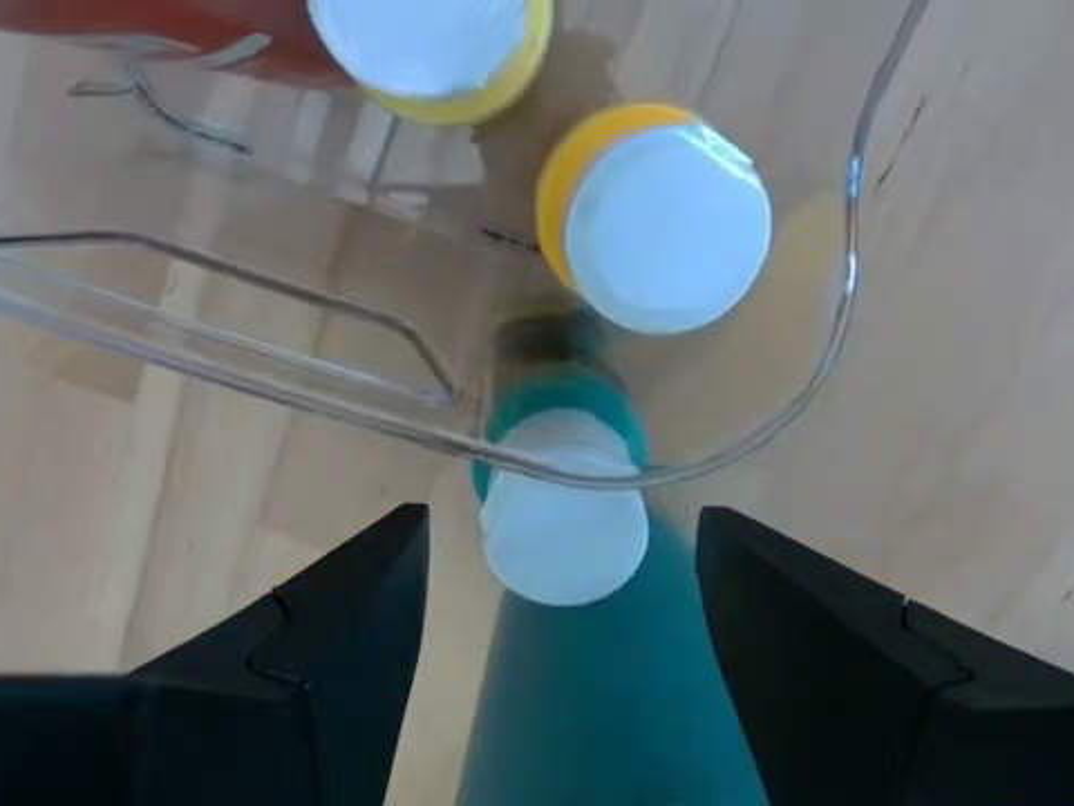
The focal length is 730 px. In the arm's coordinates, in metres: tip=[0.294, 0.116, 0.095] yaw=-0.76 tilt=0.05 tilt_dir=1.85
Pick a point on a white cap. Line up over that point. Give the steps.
White cap: at (670, 216)
Spot straight below the gripper: (560, 522)
Offset right in the image ≈ 0.012 m
Offset up in the image ≈ 0.046 m
Image right, in the arm's axes = (cos(yaw), sin(yaw)) = (cos(-0.76), sin(-0.76)) = (0.725, -0.689)
Image up, in the arm's axes = (-sin(yaw), cos(yaw)) = (0.689, 0.725)
Move = offset right × image right + offset up × image up = 0.012 × (0.725, -0.689) + 0.046 × (0.689, 0.725) = (0.040, 0.025) m
Goal = tip + move = (0.294, 0.116) + (0.040, 0.025) = (0.334, 0.141) m
Length of the move = √(0.040² + 0.025²) = 0.047 m
Lined up before the move (within 0.02 m)? 0.047 ≥ 0.02, so no
